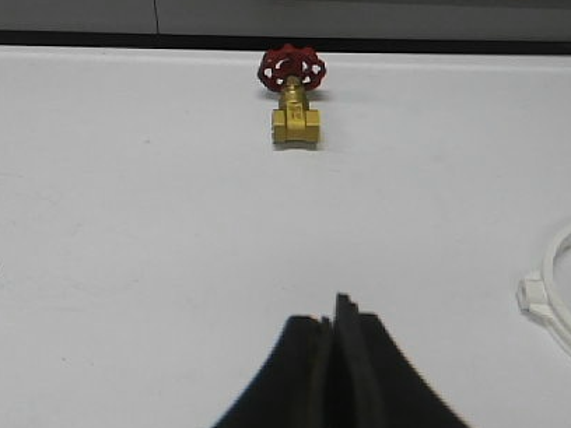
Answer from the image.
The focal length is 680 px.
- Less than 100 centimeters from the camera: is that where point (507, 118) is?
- yes
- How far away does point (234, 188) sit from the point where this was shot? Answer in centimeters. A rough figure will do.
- 47 centimeters
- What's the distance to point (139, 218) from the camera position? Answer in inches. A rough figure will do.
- 18 inches
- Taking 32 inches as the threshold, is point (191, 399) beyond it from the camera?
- no
